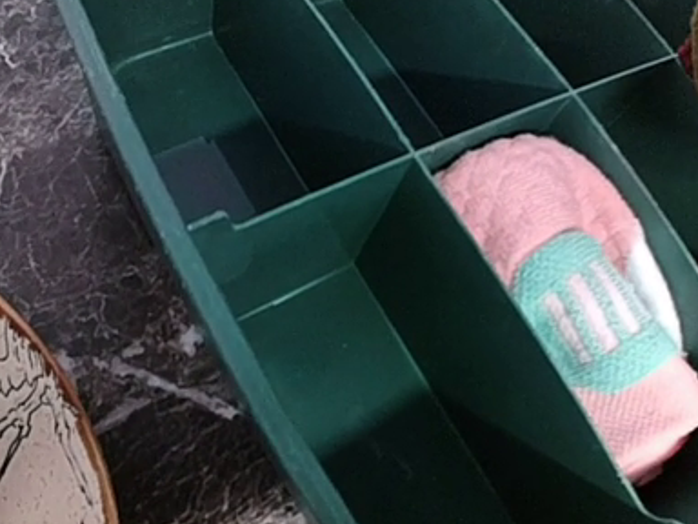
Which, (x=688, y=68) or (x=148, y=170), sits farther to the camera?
(x=688, y=68)

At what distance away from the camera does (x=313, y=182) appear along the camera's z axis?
20.9 cm

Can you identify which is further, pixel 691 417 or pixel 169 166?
pixel 169 166

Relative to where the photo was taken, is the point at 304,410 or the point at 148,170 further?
the point at 304,410

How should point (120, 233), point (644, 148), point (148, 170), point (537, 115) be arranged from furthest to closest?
1. point (644, 148)
2. point (120, 233)
3. point (537, 115)
4. point (148, 170)

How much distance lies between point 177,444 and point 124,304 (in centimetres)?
4.6

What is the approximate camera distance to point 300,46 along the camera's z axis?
174mm

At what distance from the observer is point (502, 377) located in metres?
0.15

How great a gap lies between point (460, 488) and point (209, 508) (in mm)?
76

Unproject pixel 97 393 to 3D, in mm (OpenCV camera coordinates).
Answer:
(-75, 39, 173)

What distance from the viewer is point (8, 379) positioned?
5.93 inches

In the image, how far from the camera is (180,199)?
0.666 ft

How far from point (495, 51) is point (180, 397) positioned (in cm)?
14.5

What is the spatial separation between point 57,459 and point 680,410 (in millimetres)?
160

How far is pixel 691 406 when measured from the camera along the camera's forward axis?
0.14 metres

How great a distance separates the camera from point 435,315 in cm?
17.2

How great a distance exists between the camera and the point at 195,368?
7.21 inches

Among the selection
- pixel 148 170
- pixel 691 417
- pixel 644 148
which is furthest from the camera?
pixel 644 148

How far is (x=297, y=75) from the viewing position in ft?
0.60

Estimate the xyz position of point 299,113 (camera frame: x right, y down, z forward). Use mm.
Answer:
(-16, -47, 195)

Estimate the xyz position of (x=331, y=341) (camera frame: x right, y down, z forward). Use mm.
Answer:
(-5, 25, 194)

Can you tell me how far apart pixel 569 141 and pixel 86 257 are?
0.15m
